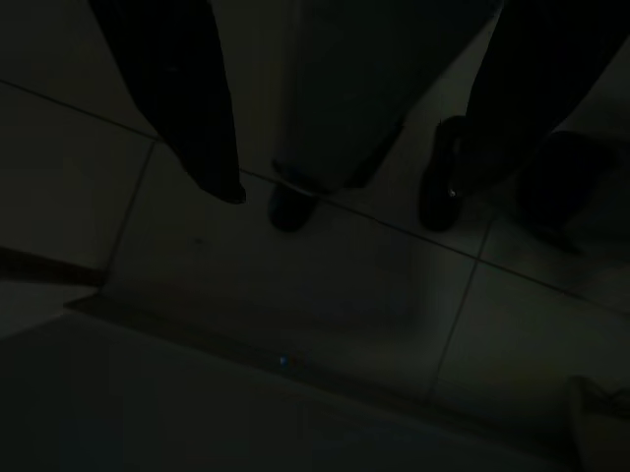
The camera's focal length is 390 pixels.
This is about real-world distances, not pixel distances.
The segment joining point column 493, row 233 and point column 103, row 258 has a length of 61.8 cm.
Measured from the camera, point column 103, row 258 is 59.6 cm away.
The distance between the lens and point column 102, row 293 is 57.6 cm.
